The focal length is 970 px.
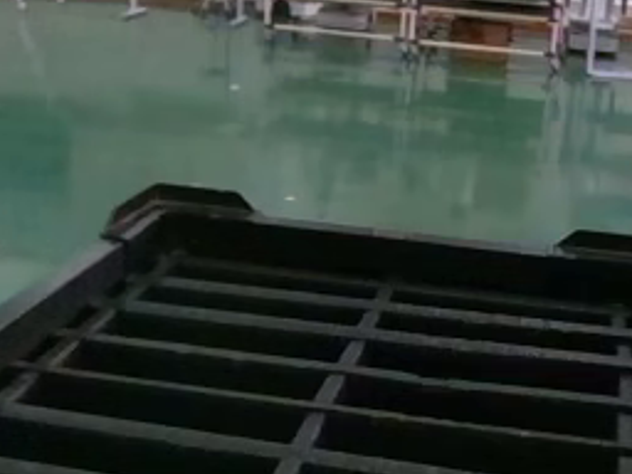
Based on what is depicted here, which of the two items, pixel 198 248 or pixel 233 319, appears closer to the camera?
pixel 233 319

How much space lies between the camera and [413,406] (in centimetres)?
46.1

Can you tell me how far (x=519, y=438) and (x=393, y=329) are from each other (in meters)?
0.137

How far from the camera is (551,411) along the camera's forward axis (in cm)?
44.7

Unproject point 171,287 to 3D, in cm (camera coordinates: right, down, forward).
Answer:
(-8.1, 2.9, 57.0)

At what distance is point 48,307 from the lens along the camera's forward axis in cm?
50.3

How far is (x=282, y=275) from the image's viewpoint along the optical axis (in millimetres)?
591

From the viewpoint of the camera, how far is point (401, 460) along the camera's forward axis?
428 mm

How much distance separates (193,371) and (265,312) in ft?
0.264

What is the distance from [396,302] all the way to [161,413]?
16.7cm

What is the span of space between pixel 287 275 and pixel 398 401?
15.0 cm

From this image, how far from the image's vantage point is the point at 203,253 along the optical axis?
2.017 feet

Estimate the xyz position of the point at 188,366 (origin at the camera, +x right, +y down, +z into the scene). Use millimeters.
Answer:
(-61, 64, 492)

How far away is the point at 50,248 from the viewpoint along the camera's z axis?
2.983m

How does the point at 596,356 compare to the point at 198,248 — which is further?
the point at 198,248

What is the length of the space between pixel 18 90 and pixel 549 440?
4.634 meters

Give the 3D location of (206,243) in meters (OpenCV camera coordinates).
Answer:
(-0.066, 0.004, 0.615)

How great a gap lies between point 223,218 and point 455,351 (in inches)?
7.42

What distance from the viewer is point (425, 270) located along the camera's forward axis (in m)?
0.583

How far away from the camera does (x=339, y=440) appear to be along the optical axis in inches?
17.08
